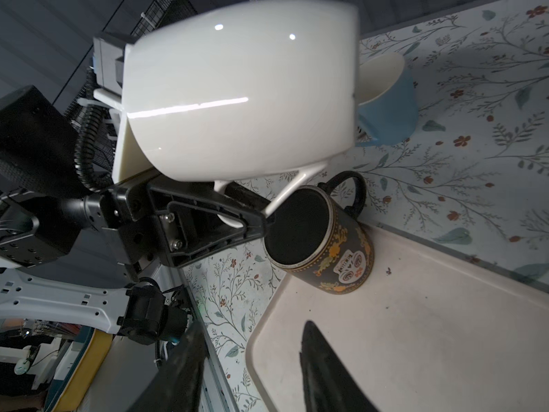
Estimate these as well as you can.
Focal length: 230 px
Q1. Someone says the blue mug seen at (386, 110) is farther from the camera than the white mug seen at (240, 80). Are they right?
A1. yes

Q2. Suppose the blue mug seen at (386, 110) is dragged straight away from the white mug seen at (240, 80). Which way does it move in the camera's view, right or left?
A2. right

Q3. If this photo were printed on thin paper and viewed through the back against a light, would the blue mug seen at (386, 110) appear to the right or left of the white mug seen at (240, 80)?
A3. left

